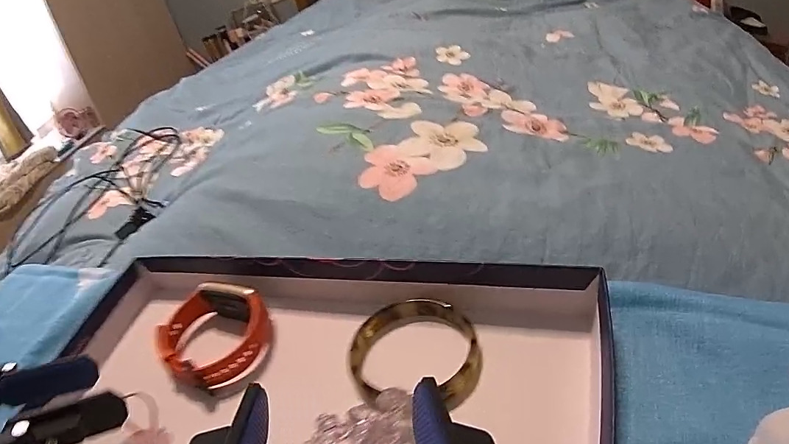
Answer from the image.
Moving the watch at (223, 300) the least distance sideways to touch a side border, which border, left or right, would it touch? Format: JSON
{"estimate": "left"}
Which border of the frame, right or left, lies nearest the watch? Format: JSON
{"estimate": "left"}
